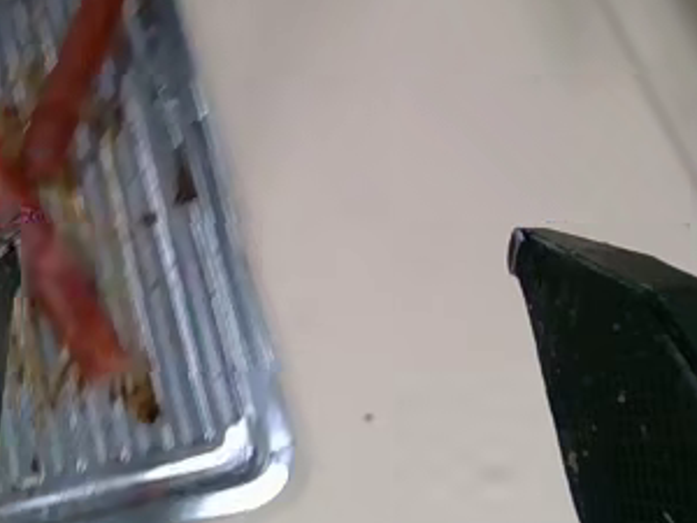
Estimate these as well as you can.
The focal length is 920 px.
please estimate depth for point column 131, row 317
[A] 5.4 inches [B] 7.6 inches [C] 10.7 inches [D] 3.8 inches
C
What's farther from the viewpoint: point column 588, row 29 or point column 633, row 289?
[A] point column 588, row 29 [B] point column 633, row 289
A
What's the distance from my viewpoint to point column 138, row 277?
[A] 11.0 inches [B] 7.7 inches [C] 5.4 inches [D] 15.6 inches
A
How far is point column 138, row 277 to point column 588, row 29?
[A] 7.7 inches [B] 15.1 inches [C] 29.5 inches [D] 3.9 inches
A
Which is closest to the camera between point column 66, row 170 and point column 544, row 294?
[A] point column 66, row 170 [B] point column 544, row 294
B
